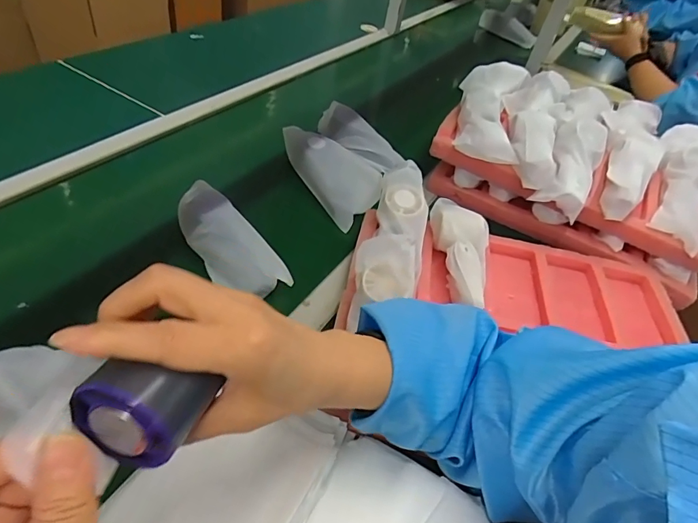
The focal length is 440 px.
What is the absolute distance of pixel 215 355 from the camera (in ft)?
0.699

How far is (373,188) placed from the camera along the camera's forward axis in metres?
0.644

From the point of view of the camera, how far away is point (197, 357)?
21.0cm

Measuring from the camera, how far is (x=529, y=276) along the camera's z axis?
61.4 cm

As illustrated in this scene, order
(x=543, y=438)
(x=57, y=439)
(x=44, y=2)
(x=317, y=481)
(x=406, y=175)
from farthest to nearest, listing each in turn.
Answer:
1. (x=44, y=2)
2. (x=406, y=175)
3. (x=317, y=481)
4. (x=543, y=438)
5. (x=57, y=439)

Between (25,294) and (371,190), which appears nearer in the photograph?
(25,294)

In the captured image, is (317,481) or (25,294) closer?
(317,481)

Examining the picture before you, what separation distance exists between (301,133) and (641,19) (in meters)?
1.019

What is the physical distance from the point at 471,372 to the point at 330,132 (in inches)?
19.85

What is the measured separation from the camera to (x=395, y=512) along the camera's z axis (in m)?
0.343

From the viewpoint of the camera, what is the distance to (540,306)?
1.911ft

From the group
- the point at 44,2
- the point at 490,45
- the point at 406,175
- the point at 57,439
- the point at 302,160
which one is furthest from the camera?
the point at 44,2

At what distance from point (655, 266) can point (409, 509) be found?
0.528 meters

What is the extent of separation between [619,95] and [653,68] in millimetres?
219

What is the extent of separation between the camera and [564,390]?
0.280 metres

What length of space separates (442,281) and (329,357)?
1.071 feet

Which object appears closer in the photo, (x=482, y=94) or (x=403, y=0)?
(x=482, y=94)

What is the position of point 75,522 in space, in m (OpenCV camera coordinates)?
(-0.097, 0.093, 0.156)

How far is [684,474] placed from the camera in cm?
17.6

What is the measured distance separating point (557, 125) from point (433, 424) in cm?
55.3

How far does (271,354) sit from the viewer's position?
0.748ft

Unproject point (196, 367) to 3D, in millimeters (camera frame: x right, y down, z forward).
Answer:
(-73, 51, 210)

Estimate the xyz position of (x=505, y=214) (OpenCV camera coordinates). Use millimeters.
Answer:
(248, -75, 695)
